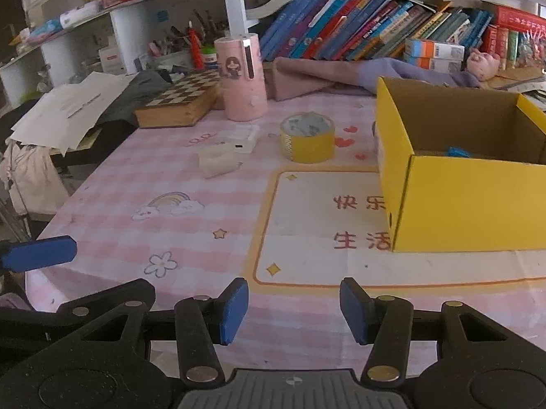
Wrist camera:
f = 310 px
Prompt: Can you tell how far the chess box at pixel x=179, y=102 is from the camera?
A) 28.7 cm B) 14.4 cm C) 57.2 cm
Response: C

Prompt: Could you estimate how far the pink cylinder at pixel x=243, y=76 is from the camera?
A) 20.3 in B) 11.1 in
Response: A

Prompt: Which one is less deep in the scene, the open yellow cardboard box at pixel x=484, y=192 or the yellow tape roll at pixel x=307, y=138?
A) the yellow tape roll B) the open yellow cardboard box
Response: B

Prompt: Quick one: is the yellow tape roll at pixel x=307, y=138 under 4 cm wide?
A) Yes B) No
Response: B

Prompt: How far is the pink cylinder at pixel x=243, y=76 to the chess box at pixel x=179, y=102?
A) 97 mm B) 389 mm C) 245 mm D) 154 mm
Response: D

